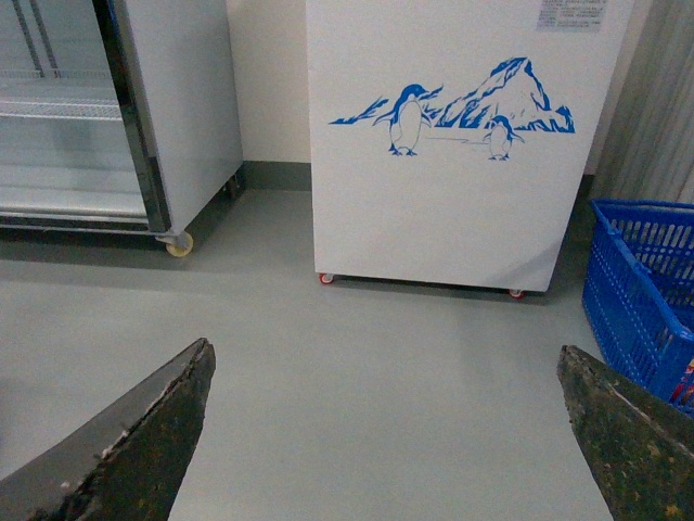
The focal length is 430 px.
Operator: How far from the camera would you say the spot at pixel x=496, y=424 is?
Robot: I'd say 712 mm.
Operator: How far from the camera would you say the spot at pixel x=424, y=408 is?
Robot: I'd say 738 mm.
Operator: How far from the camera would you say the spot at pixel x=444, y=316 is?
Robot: I'd say 927 mm.
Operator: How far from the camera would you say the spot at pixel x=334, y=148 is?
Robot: I'd say 831 mm.
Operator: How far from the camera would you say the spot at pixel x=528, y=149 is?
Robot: I'd say 784 mm.
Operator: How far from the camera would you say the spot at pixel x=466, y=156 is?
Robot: I'd say 807 mm.
